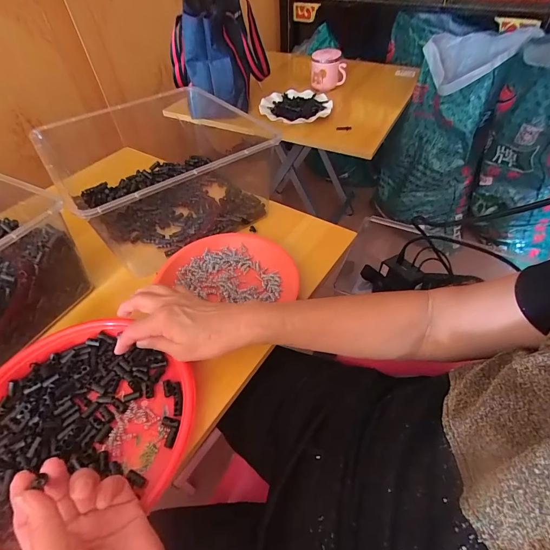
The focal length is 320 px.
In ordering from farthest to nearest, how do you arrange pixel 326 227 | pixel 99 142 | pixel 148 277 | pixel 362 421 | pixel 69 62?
pixel 99 142 → pixel 69 62 → pixel 326 227 → pixel 148 277 → pixel 362 421

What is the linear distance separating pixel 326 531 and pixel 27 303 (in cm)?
40.1

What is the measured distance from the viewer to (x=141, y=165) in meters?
0.738

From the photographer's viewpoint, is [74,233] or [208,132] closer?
[74,233]

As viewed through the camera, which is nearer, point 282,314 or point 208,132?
point 282,314

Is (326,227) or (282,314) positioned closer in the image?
(282,314)

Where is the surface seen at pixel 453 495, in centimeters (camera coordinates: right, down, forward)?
(11.8, 14.5, 21.3)

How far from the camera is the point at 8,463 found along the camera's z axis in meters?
0.308

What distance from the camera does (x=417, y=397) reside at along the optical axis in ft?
0.983

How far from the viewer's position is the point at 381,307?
35.0 centimetres

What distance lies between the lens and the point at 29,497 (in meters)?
0.219

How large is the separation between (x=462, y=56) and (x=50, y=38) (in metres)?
0.983

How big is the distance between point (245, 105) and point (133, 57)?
55.3 cm

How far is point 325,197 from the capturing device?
1.492m

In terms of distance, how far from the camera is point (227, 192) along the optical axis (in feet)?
2.058

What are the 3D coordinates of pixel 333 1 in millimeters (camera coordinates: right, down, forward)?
(183, -853, 1005)

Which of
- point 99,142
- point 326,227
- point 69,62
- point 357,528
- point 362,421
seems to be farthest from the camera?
point 99,142

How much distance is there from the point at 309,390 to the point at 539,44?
0.936 m

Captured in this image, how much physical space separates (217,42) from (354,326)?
2.264ft

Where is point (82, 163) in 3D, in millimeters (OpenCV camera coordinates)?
(-567, -328, 950)

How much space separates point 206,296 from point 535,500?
37.7cm

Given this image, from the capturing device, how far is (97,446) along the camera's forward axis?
32.7 cm

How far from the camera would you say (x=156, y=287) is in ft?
1.246
